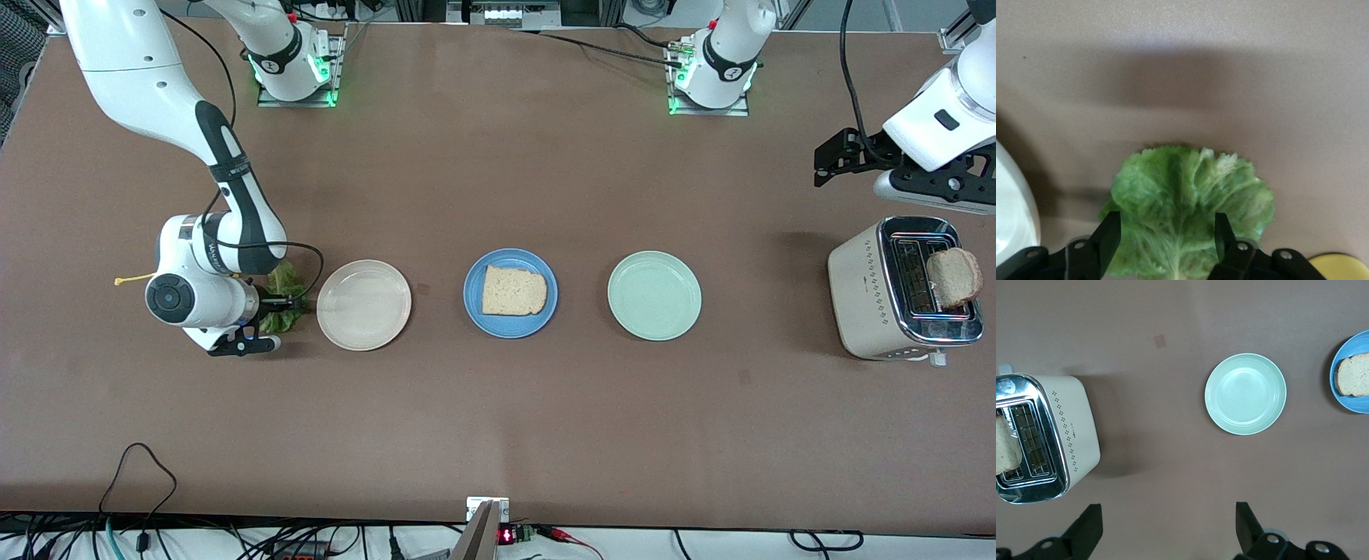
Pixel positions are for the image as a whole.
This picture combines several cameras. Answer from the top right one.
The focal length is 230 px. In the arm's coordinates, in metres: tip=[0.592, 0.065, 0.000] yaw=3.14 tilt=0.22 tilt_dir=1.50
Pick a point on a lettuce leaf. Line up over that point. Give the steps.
Lettuce leaf: pixel (1188, 209)
Going straight down, the gripper lands at: (1169, 223)
Gap right in the picture: about 0.013 m
Gap up in the picture: about 0.018 m
Picture right, in the arm's axes = (cos(yaw), sin(yaw)) = (cos(3.14), sin(3.14)) = (-1.000, 0.002)
Picture up, in the arm's axes = (-sin(yaw), cos(yaw)) = (-0.002, -1.000)
Move = gap right * picture right + gap up * picture up = 0.013 * (-1.000, 0.002) + 0.018 * (-0.002, -1.000) = (-0.013, -0.018) m
Goal = tip + move = (0.592, 0.065) + (-0.013, -0.018) = (0.579, 0.047) m
Distance to move = sqrt((-0.013)^2 + (-0.018)^2) = 0.022 m
Already lined up (within 0.02 m)? 0.022 >= 0.02, so no
